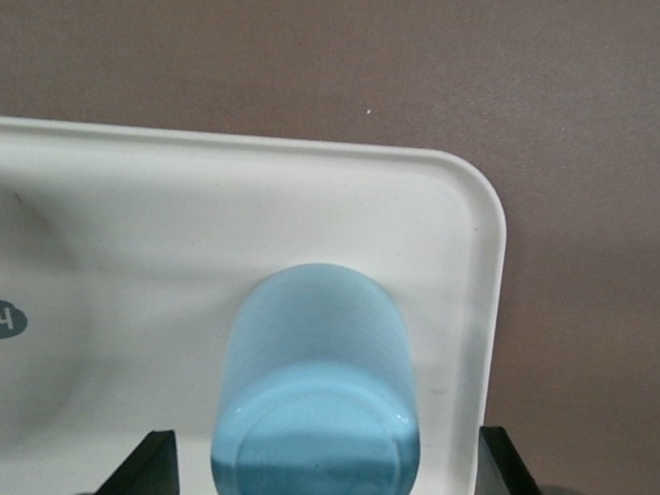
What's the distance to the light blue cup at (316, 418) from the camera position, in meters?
0.125
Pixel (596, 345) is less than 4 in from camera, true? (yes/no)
no
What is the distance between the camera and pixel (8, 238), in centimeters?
20.0
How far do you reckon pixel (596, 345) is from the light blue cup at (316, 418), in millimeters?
154
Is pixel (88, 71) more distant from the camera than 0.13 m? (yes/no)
yes
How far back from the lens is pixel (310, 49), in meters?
0.194
